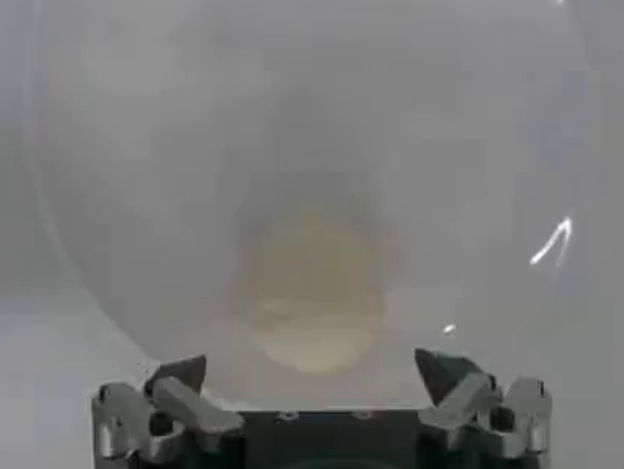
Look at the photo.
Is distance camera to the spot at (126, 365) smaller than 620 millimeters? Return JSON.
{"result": true}
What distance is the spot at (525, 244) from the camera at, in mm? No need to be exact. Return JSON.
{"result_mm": 344}
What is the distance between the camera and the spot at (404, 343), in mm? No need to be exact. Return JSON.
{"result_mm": 319}
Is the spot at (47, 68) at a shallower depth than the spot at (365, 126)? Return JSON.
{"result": true}
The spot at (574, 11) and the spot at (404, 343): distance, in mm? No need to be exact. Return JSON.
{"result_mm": 242}
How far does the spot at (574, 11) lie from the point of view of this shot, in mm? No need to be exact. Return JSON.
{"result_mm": 346}
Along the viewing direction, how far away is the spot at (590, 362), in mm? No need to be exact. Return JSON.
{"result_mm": 368}
